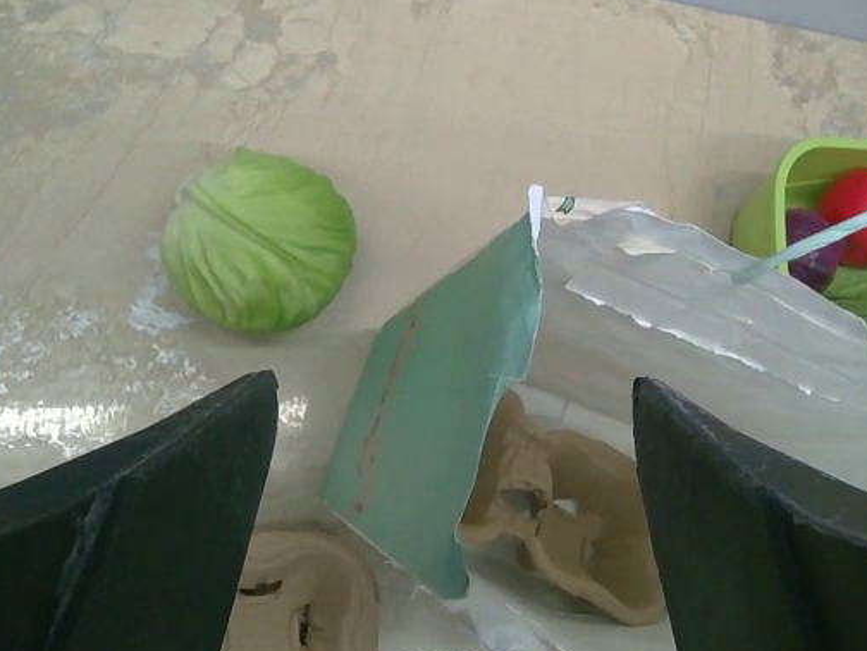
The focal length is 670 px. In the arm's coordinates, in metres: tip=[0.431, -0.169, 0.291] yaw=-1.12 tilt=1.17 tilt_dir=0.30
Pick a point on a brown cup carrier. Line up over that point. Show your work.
Brown cup carrier: pixel (590, 550)
Spot straight below the gripper: (315, 451)
Gap right in the picture ≈ 0.172 m
Gap up in the picture ≈ -0.059 m
Picture right, in the arm's axes = (cos(yaw), sin(yaw)) = (cos(-1.12), sin(-1.12)) = (0.436, -0.900)
Picture up, in the arm's axes = (-sin(yaw), cos(yaw)) = (0.900, 0.436)
Move = gap right * picture right + gap up * picture up = 0.172 * (0.436, -0.900) + (-0.059) * (0.900, 0.436) = (0.022, -0.181) m
New position = tip + move = (0.431, -0.169) + (0.022, -0.181) = (0.453, -0.350) m
Length of the move = sqrt(0.022^2 + (-0.181)^2) = 0.182 m
Lined up already (within 0.02 m)? 0.182 >= 0.02, so no
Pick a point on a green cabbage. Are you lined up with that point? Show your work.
Green cabbage: pixel (258, 245)
Spot straight below the gripper: (315, 451)
Gap right in the picture ≈ -0.043 m
Gap up in the picture ≈ 0.094 m
Picture right, in the arm's axes = (cos(yaw), sin(yaw)) = (cos(-1.12), sin(-1.12)) = (0.436, -0.900)
Picture up, in the arm's axes = (-sin(yaw), cos(yaw)) = (0.900, 0.436)
Move = gap right * picture right + gap up * picture up = -0.043 * (0.436, -0.900) + 0.094 * (0.900, 0.436) = (0.066, 0.080) m
New position = tip + move = (0.431, -0.169) + (0.066, 0.080) = (0.497, -0.089) m
Length of the move = sqrt(0.066^2 + 0.080^2) = 0.104 m
Lined up (within 0.02 m)? 0.104 >= 0.02, so no
